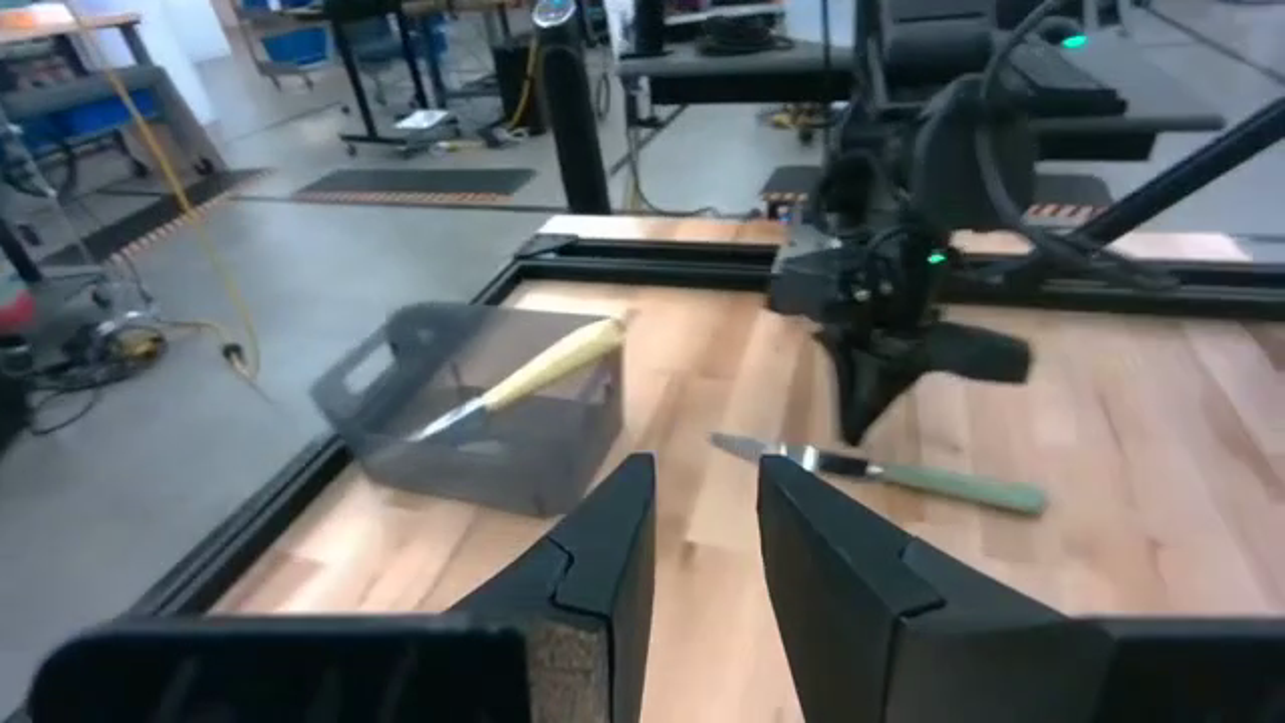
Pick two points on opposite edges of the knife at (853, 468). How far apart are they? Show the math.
Real size: about 21.6 cm
Endpoints: (714, 443), (1046, 503)
Size in the image = sqrt((1046 - 714)^2 + (503 - 443)^2) = 337 px
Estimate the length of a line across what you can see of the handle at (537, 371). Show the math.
Real size: about 11.4 cm
Endpoints: (482, 402), (623, 324)
Size in the image = sqrt((623 - 482)^2 + (402 - 324)^2) = 161 px
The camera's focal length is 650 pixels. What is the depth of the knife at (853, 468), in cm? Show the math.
Distance = focal length * real size / size in the image = 650 * 21.6 / 337 = 41.7 cm
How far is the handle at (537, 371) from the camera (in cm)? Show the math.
Distance = focal length * real size / size in the image = 650 * 11.4 / 161 = 46.0 cm
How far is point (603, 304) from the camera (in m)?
0.671
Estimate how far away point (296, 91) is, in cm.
539.1
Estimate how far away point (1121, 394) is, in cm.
48.0
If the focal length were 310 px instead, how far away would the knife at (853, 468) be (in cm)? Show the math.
Distance = focal length * real size / size in the image = 310 * 21.6 / 337 = 19.9 cm
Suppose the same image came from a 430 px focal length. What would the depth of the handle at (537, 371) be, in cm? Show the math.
Distance = focal length * real size / size in the image = 430 * 11.4 / 161 = 30.4 cm
